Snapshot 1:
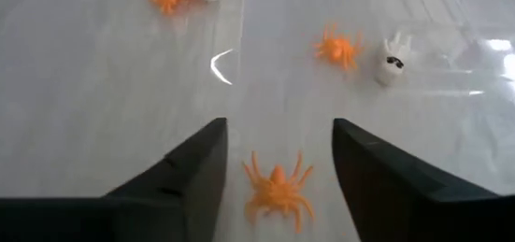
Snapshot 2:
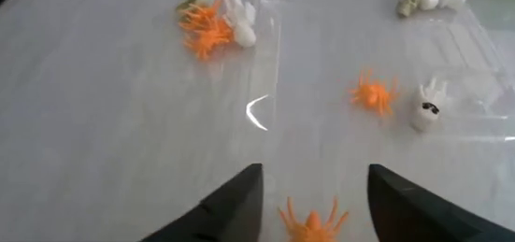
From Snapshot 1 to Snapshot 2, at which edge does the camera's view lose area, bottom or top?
bottom

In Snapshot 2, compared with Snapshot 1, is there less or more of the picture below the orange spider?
less

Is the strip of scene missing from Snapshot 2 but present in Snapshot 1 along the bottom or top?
bottom

